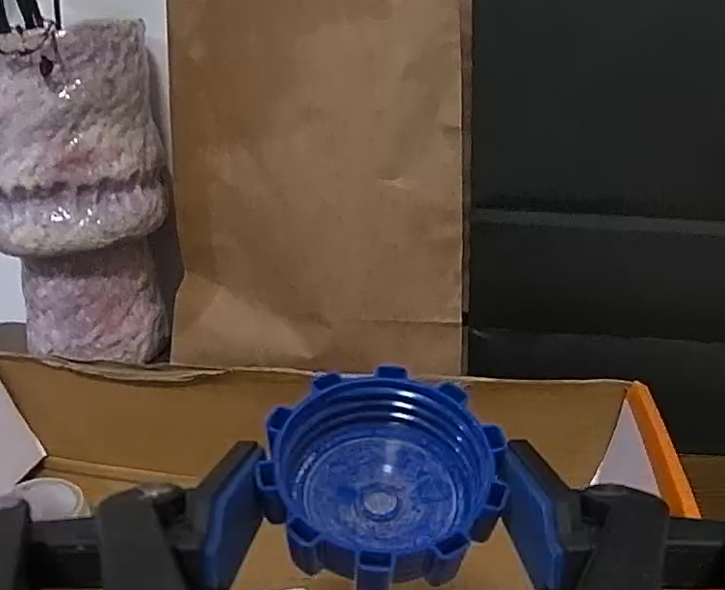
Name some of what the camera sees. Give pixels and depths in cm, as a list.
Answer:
- blue notched cap [381,489]: 13.9 cm
- brown paper bag [319,161]: 41.1 cm
- black paper bag [704,132]: 30.8 cm

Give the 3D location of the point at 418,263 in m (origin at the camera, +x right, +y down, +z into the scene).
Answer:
(0.031, -0.018, 0.405)

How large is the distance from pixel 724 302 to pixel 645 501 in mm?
272

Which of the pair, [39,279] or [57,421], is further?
[39,279]

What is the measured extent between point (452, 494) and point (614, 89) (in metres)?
0.248

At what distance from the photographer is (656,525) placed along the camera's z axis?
86mm

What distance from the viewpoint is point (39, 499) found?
0.291 m

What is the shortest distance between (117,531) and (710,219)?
31.3cm

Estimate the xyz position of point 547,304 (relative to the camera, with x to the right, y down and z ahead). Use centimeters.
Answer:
(9.3, 0.5, 35.4)

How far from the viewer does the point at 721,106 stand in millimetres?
301

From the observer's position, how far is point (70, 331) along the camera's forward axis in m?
0.454

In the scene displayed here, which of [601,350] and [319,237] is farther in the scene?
[319,237]

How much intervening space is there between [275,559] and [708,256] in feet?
0.810

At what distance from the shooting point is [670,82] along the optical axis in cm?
30.7

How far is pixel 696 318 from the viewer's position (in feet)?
1.091

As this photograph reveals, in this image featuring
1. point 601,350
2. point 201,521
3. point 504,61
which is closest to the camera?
point 201,521

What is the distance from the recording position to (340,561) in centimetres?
12.2

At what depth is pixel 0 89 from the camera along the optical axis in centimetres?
39.3
